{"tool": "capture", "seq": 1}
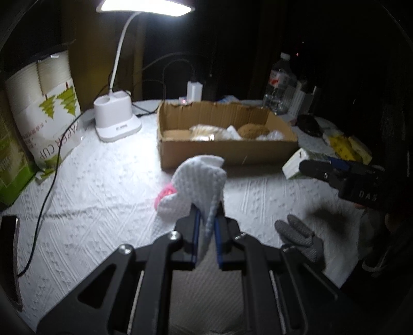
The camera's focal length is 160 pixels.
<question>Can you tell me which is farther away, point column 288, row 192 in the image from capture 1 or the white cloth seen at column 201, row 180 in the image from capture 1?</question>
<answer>point column 288, row 192 in the image from capture 1</answer>
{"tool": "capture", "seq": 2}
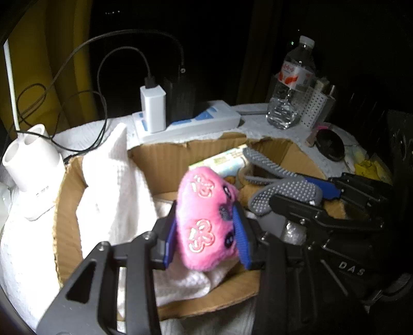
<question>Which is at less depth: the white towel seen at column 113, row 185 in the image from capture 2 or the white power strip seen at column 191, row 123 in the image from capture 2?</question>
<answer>the white towel</answer>
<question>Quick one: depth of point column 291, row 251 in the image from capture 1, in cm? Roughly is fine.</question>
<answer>6 cm</answer>
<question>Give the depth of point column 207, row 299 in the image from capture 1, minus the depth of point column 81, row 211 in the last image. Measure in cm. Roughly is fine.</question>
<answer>3 cm</answer>
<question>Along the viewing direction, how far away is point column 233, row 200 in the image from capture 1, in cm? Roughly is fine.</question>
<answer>24 cm</answer>
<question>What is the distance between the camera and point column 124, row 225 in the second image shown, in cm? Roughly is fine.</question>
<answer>10 cm</answer>
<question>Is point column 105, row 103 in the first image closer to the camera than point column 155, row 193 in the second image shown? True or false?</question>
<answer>false</answer>
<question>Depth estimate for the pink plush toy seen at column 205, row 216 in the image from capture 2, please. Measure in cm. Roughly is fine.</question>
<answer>9 cm</answer>
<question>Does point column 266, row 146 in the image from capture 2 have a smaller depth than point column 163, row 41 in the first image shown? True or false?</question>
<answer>true</answer>
